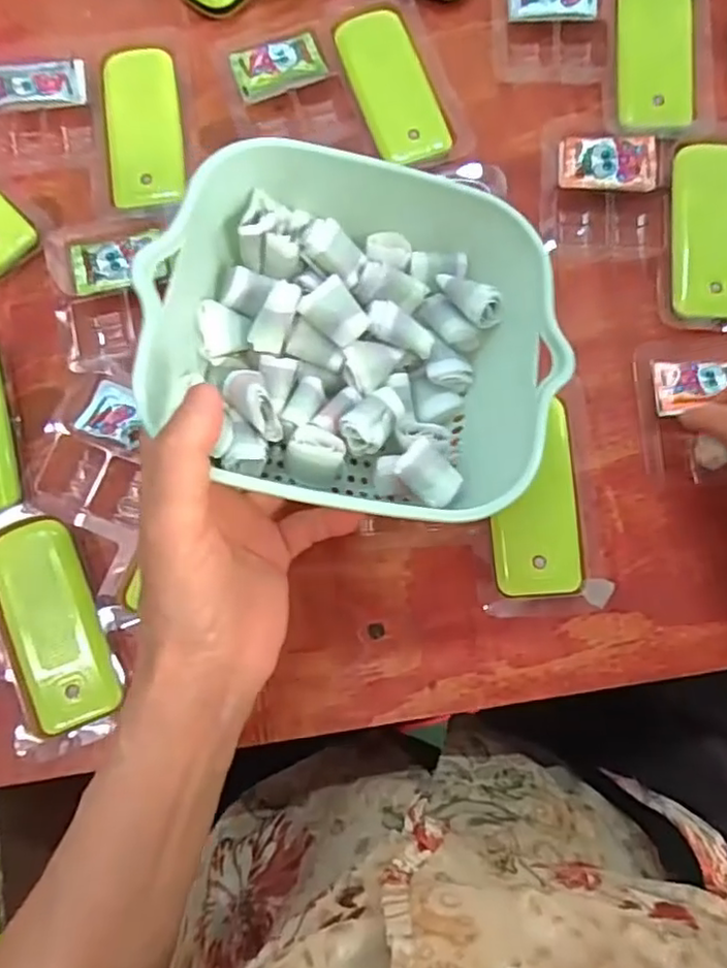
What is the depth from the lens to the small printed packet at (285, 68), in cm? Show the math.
Edge pixels: (234, 81), (320, 52)
Actual span across the line of sight ≈ 5.5 cm
Span in the image = √((320 - 234)² + (81 - 52)²) = 91 px
Focal length ≈ 670 px
Distance = focal length · actual span / span in the image = 670 · 5.5 / 91 = 40.5 cm
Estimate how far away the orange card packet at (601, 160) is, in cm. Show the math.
Edge pixels: (557, 163), (658, 163)
Actual span across the line of sight ≈ 5.8 cm
Span in the image = 658 - 557 = 101 px
Distance = focal length · actual span / span in the image = 670 · 5.8 / 101 = 38.5 cm
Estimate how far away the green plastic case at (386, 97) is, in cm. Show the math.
Edge pixels: (362, 13), (424, 162)
Actual span across the line of sight ≈ 9.8 cm
Span in the image = √((424 - 362)² + (162 - 13)²) = 161 px
Distance = focal length · actual span / span in the image = 670 · 9.8 / 161 = 40.8 cm
